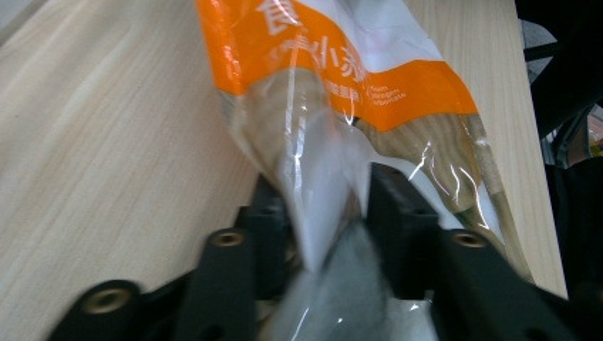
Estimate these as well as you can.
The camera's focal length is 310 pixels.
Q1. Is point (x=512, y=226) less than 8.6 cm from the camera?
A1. No.

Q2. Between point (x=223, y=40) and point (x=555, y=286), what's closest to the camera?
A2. Point (x=223, y=40).

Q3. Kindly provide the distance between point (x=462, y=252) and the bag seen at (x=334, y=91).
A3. 6.4 cm.

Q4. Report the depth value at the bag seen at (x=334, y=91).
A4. 10.4 cm.

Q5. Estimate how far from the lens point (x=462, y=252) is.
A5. 6.4 cm.

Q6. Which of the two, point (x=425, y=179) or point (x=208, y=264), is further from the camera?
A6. Point (x=425, y=179).

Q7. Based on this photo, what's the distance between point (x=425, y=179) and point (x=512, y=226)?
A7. 7.3 cm.

